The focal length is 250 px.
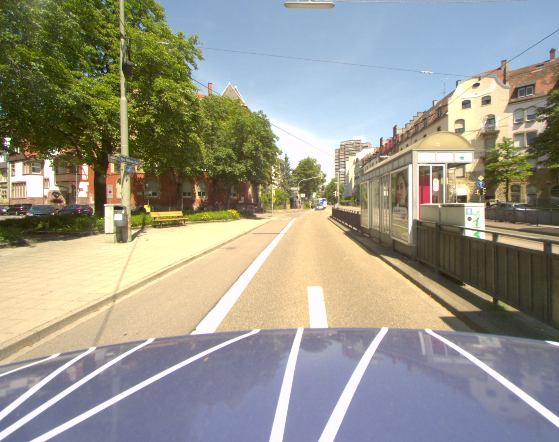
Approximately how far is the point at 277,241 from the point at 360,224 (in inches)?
147

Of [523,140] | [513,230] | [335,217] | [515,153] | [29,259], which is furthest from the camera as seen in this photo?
[523,140]

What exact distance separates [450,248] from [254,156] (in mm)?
19190

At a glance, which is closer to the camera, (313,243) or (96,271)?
(96,271)

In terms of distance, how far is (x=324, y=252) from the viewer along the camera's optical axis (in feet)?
27.0

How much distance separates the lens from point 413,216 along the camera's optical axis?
17.5ft

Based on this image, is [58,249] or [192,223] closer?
[58,249]

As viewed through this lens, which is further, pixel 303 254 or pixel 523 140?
pixel 523 140

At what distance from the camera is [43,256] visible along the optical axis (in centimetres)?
760

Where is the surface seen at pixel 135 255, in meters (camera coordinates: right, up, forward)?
(-4.17, -0.99, 7.86)

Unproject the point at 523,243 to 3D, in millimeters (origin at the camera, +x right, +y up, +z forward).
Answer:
(9220, -868, 8653)

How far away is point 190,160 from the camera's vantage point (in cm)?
1573

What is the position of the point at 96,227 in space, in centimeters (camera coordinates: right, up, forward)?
(-784, -24, 1165)

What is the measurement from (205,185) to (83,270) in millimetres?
32622

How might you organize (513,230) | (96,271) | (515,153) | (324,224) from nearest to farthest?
(96,271), (513,230), (324,224), (515,153)

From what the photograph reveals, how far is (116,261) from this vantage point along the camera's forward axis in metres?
7.21

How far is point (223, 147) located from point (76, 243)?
46.5 ft

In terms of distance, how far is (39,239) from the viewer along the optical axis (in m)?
11.1

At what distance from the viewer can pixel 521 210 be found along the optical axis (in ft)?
48.1

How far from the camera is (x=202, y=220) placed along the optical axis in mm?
17090

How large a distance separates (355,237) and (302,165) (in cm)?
5224

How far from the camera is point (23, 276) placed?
5792mm

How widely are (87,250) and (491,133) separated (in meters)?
45.4
